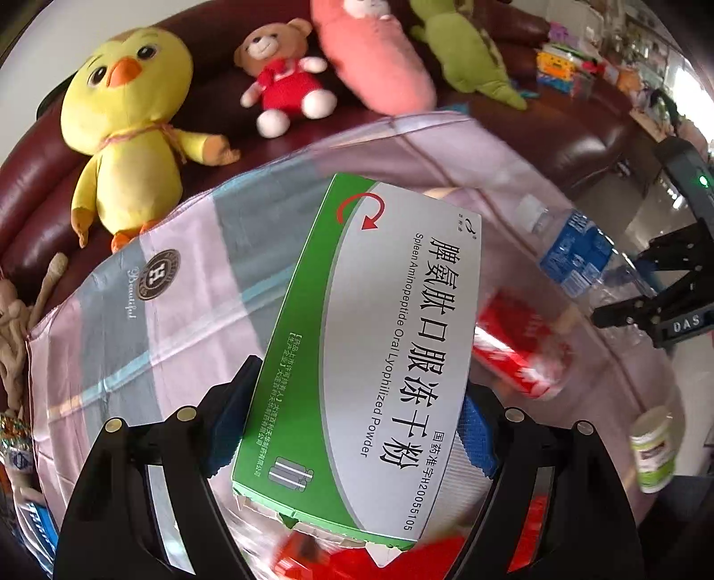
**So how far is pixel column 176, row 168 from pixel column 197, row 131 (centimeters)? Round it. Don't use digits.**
thirteen centimetres

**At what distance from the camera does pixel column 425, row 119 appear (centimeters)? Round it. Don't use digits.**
thirty-six centimetres

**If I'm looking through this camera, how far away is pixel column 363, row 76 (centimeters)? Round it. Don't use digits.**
fifty-one centimetres

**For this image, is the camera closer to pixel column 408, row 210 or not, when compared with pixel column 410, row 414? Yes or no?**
no

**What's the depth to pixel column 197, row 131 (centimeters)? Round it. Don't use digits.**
forty-nine centimetres

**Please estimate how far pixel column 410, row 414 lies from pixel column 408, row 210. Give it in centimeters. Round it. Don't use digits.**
eight centimetres

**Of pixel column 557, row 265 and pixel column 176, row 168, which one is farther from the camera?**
pixel column 176, row 168

